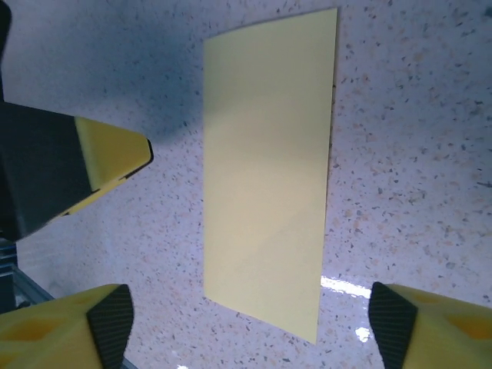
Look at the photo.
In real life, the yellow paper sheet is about 193 millimeters long.
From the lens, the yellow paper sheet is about 186 millimeters away.
